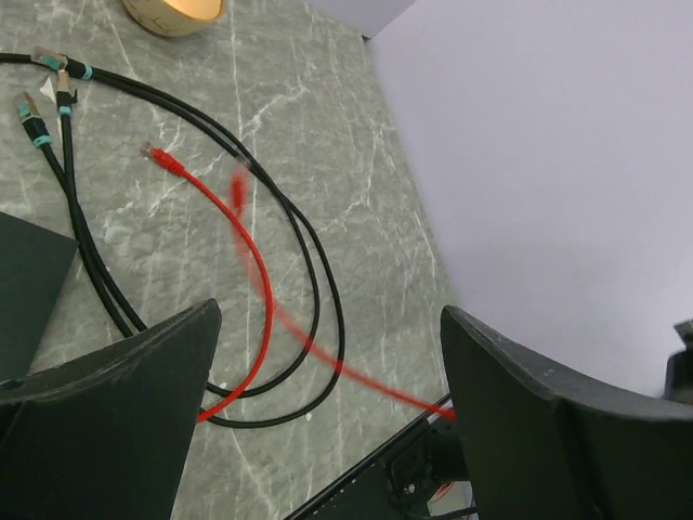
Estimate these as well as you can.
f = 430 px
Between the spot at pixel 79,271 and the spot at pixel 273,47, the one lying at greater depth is the spot at pixel 273,47.
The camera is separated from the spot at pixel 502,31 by 728 mm.
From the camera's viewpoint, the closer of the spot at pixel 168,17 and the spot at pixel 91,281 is the spot at pixel 91,281.
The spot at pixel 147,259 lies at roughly 372 mm from the camera.
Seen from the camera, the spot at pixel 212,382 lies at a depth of 380 mm.
